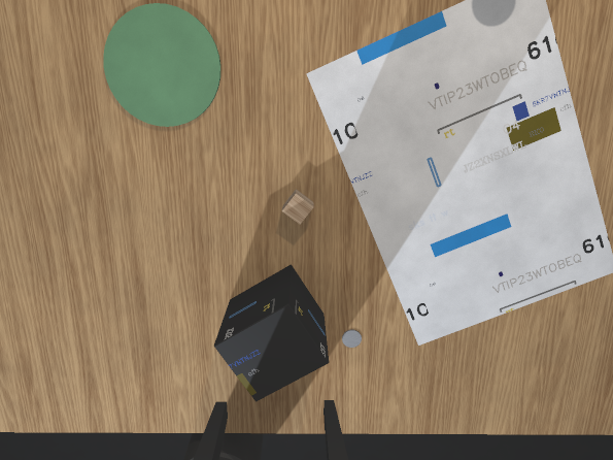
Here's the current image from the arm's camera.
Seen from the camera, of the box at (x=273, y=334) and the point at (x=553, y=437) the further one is the point at (x=553, y=437).
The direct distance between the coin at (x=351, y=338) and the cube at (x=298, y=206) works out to 15.8 centimetres.
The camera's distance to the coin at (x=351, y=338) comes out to 46.6 centimetres.
